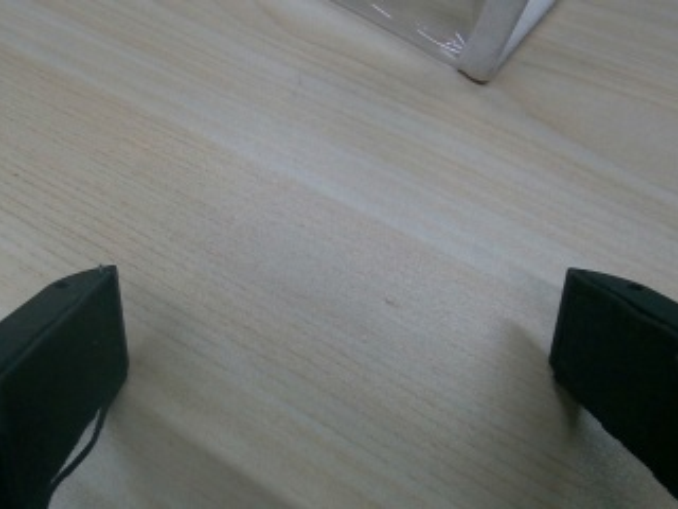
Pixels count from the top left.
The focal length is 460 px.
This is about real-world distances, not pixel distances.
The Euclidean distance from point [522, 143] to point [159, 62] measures 10.7 cm.
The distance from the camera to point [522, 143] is 12.9 cm.
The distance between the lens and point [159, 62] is 13.5 cm.
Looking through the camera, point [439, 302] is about 10.6 cm away.
